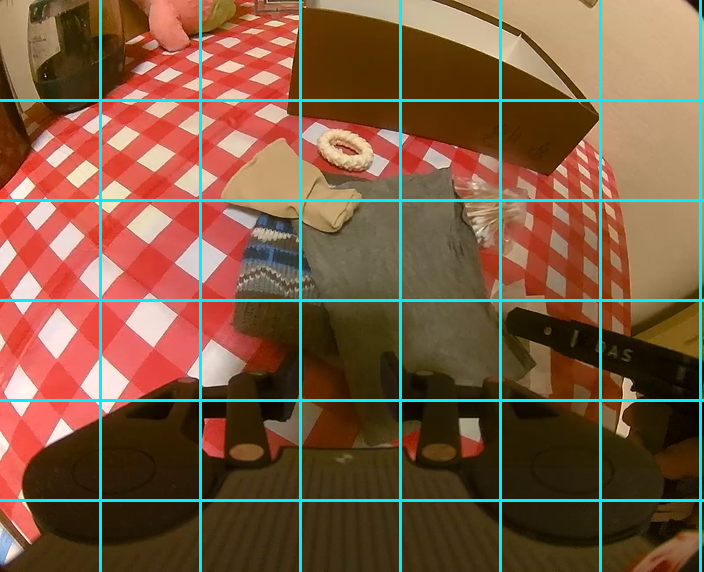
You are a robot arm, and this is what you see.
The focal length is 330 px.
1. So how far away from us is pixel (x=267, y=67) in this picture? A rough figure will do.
About 33 cm.
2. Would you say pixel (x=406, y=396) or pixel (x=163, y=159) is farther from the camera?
Pixel (x=163, y=159).
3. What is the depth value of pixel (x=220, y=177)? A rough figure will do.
About 25 cm.
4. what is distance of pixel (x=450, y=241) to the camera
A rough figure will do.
About 24 cm.
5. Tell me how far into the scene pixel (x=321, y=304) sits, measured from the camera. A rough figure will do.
About 20 cm.
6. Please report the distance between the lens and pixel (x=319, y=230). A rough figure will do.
About 21 cm.
